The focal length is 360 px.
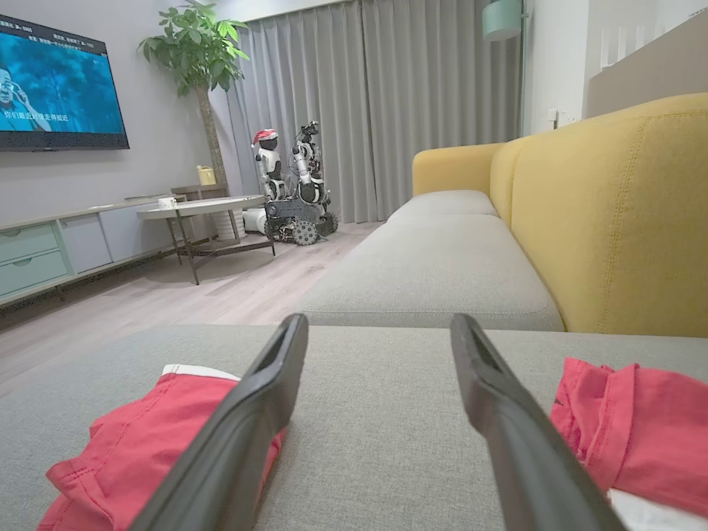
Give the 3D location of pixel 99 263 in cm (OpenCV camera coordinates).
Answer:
(-150.4, -0.7, 222.3)

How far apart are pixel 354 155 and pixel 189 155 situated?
1520 millimetres

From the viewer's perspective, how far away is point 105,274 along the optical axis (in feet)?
8.85

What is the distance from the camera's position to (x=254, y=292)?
204.1 centimetres

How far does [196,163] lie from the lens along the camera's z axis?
3.45m

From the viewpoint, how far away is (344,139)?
3.78 meters

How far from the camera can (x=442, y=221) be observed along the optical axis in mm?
1504

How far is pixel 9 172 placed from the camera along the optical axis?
2113 millimetres

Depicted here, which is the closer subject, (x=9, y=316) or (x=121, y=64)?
(x=9, y=316)

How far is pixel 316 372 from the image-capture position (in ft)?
1.42

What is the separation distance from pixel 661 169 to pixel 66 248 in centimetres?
254.7

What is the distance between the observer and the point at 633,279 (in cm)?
54.8

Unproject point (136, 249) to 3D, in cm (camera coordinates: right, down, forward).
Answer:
(-142.0, -9.9, 247.0)

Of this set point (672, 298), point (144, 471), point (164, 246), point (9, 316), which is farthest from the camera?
point (164, 246)

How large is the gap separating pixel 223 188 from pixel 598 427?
134.13 inches

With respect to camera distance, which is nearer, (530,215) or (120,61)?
(530,215)

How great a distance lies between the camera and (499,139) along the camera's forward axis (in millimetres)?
3384

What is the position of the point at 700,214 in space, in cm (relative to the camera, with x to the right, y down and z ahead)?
(49.9, -7.6, 49.0)

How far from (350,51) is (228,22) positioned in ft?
3.54

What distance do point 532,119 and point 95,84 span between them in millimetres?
3081

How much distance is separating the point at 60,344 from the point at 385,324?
161.9cm

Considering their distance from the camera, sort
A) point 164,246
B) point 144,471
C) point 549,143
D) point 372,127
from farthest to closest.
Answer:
point 372,127
point 164,246
point 549,143
point 144,471

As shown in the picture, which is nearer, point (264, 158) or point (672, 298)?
point (672, 298)
